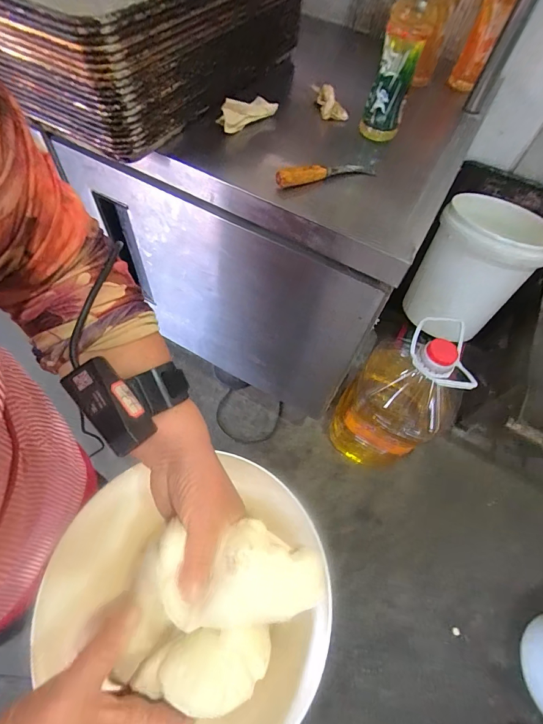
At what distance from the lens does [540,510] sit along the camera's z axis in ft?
3.680

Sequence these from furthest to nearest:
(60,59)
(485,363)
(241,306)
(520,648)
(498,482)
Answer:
(485,363)
(498,482)
(520,648)
(241,306)
(60,59)

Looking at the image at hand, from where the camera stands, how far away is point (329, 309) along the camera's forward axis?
26.41 inches

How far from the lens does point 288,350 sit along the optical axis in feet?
2.711

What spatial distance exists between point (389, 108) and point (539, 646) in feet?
4.349

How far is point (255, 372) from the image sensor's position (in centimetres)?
100.5

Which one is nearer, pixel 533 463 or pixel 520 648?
pixel 520 648

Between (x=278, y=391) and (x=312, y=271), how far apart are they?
47.6 centimetres

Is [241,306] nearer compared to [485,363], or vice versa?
[241,306]

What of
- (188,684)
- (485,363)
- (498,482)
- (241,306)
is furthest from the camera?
(485,363)

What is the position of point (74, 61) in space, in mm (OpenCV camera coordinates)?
(-245, -374, 441)

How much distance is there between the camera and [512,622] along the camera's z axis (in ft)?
3.192

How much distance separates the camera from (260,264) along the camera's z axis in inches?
26.58

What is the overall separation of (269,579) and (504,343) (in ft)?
4.672

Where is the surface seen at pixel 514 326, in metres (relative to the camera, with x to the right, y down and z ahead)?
(0.894, -0.129, 1.303)

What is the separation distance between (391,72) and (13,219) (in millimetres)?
670

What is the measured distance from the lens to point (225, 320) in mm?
884

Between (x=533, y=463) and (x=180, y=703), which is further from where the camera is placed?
(x=533, y=463)

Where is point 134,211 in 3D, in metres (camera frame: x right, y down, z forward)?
(-0.285, -0.314, 0.738)

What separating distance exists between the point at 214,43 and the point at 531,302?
1.205 m

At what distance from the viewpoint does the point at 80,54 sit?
0.431 m

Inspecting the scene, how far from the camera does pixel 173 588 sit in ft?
0.870

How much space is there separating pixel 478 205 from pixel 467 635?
122.4 centimetres
